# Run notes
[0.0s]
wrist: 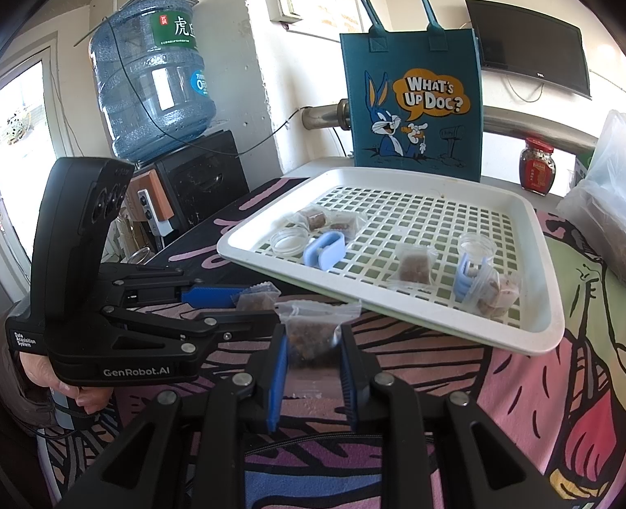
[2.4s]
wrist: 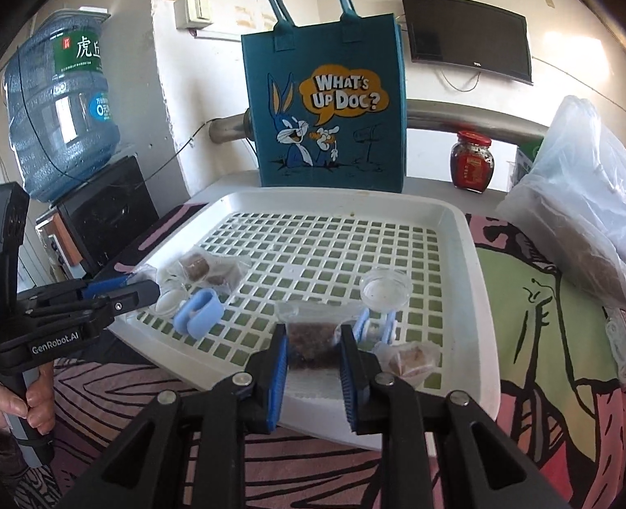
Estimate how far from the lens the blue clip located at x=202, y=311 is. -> 16.8 cm
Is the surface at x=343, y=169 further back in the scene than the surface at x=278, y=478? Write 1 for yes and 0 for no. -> 1
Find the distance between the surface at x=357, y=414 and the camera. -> 6.6 cm
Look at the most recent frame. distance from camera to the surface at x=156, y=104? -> 36.9 cm
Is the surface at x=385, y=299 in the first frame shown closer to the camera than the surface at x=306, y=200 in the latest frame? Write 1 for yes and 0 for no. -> 1
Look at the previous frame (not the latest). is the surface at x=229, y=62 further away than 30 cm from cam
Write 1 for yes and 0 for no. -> 1
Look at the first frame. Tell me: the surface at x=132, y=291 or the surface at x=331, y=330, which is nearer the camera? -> The surface at x=331, y=330
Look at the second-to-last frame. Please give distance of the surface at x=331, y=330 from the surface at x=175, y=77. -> 55.5 cm
